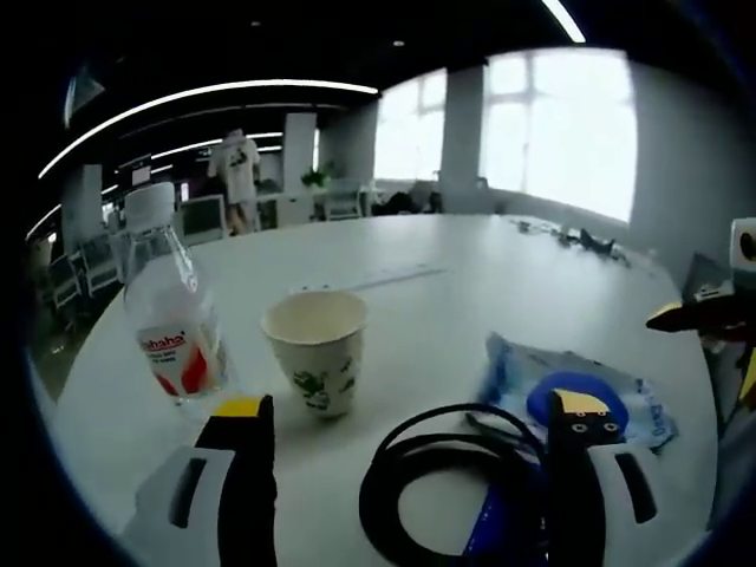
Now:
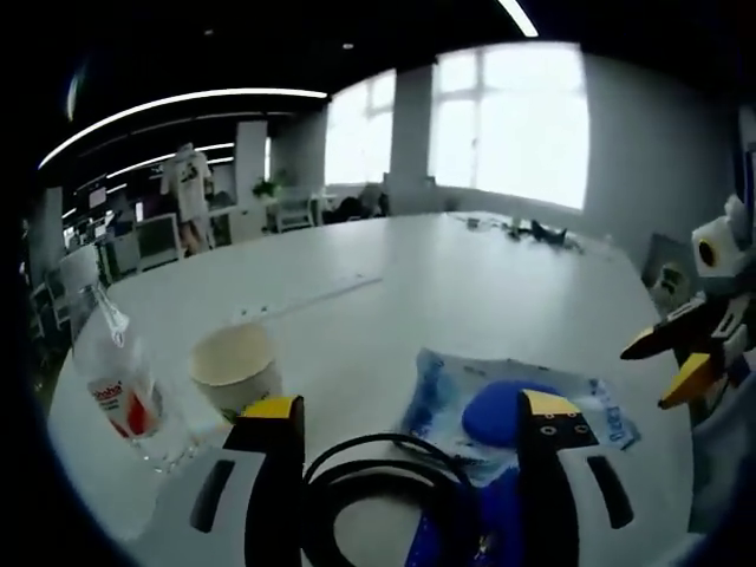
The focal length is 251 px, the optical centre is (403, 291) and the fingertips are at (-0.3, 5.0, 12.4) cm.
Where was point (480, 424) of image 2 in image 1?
[543, 407]
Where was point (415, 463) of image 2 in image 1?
[484, 438]
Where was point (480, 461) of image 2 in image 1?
[543, 441]
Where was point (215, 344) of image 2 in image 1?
[296, 305]
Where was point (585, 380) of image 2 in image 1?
[632, 379]
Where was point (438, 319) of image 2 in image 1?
[499, 312]
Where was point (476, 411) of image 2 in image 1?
[539, 396]
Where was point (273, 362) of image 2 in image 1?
[362, 327]
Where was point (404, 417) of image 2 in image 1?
[478, 393]
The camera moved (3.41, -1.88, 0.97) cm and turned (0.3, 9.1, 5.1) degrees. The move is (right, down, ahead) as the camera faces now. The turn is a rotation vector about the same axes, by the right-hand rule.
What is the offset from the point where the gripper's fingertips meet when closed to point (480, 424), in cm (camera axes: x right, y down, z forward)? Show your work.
Match in image 1: (543, 407)
Lens distortion: noticeable, but triangulation still works here
With the camera's turn undone = (543, 407) rotated by (-0.3, -9.1, -5.1) degrees = (504, 390)
Shift in y = 390 - 424 = -34 px
Pixels from centre = 390 - 291 = 99 px
Depth = (focal length * move down - pixels from centre * move ahead) / shift = (251 * (-1.88) - 99 * 0.97) / (-34) = (-471.88 - 96.03) / (-34) = -567.91 / (-34) = 16.7 cm
Right of the camera ~ 5.9 cm
Down from the camera ~ 10.3 cm
From the fingertips = (right, down, depth) - fingertips = (5.9, 10.3, 16.7) - (-0.3, 5.0, 12.4) = (6.2, 5.3, 4.3) cm
Between the fingers? no
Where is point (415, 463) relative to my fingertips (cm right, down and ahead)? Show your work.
Match in image 1: (484, 438)
Lens distortion: too large to triangulate
Estimated depth ~ 14.0 cm
Right of the camera ~ 0.8 cm
Down from the camera ~ 11.6 cm
From the fingertips = (right, down, depth) - fingertips = (0.8, 11.6, 14.0) - (-0.3, 5.0, 12.4) = (1.1, 6.6, 1.6) cm
Between the fingers? no
